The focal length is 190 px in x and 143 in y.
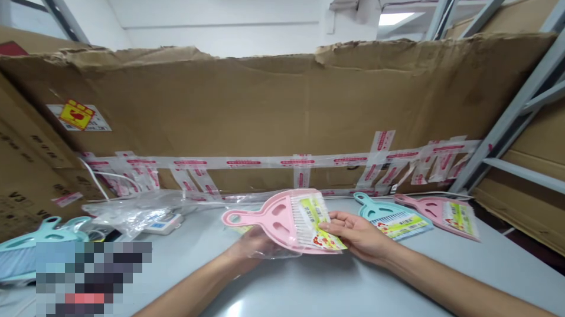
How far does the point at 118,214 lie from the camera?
18.35 inches

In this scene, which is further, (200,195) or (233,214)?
(200,195)

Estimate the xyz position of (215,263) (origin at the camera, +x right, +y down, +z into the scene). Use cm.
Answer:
(-10.8, 22.3, 27.7)

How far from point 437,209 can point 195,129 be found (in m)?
0.663

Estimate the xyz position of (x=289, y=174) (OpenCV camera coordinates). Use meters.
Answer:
(0.019, 0.058, 0.512)

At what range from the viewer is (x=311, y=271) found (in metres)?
0.321

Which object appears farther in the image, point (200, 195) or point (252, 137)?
point (200, 195)

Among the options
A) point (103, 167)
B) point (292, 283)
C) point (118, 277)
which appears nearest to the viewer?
point (292, 283)

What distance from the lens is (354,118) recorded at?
412 millimetres

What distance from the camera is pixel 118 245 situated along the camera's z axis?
0.384m

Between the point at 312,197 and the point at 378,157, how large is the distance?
0.766 ft

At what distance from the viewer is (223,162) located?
0.476m

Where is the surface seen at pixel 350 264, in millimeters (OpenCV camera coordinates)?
(136, 280, 334)

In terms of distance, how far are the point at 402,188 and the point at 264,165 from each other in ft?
1.464

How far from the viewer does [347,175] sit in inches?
20.18

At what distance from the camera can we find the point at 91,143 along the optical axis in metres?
0.483

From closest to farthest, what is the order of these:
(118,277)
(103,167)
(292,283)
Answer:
(292,283) < (118,277) < (103,167)

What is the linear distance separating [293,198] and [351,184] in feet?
0.870

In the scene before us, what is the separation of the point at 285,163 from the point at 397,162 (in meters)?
0.288

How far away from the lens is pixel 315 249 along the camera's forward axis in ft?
0.911

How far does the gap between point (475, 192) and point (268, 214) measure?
2.052 feet

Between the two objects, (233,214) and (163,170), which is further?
(163,170)

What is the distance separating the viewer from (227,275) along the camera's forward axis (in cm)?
27.4
